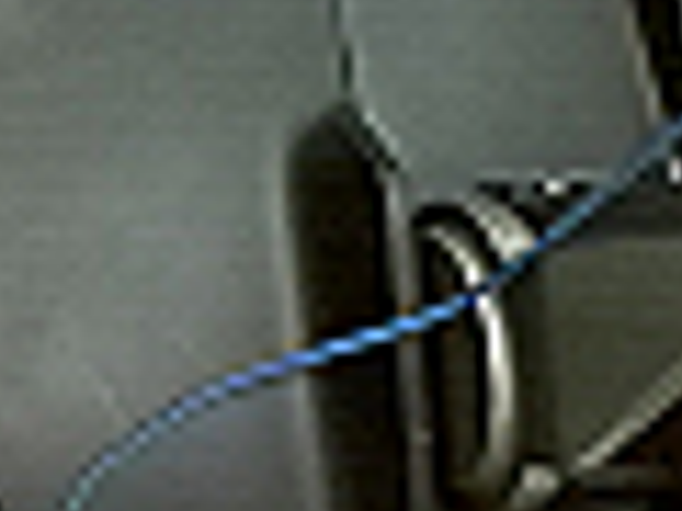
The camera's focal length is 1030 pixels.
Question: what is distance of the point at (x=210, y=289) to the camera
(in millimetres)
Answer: around 421 mm

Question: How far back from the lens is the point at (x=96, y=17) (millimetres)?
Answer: around 426 mm

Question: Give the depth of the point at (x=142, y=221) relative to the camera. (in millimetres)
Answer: around 419 mm

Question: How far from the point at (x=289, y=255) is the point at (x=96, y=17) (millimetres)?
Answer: around 128 mm

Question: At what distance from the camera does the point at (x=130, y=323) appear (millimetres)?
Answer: around 411 mm

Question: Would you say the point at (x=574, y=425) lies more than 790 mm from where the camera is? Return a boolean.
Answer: false

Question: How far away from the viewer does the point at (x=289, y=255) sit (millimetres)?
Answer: around 431 mm

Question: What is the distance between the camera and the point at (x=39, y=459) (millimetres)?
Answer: around 395 mm

